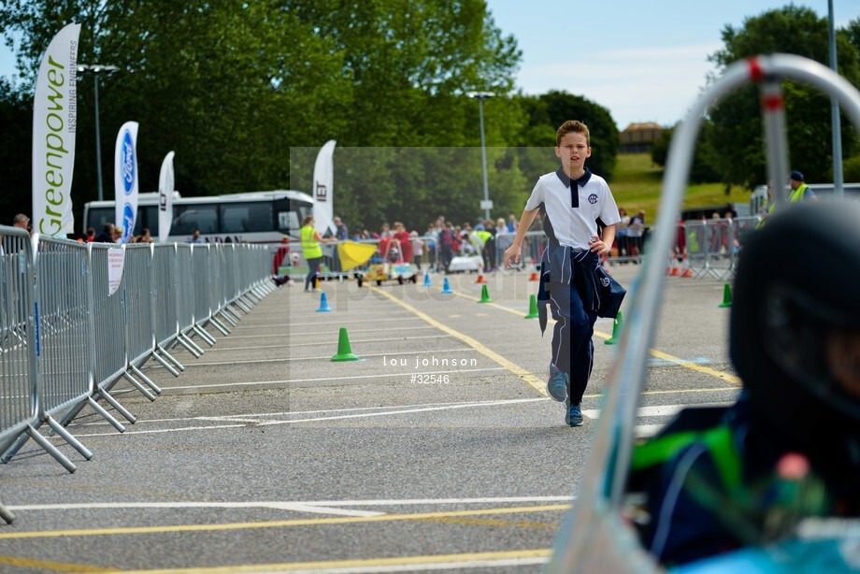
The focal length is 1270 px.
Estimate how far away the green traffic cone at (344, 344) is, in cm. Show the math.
Endpoints: (344, 326), (344, 361)
True size ≈ 37.9 cm
Size in pixels = 361 - 326 = 35 px
Distance = focal length * true size / size in pixels = 1270 * 37.9 / 35 = 1375.2 cm
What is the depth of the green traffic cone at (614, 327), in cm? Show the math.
Endpoints: (620, 311), (606, 344)
True size ≈ 40.6 cm
Size in pixels = sqrt((620 - 606)^2 + (344 - 311)^2) = 36 px
Distance = focal length * true size / size in pixels = 1270 * 40.6 / 36 = 1432.3 cm
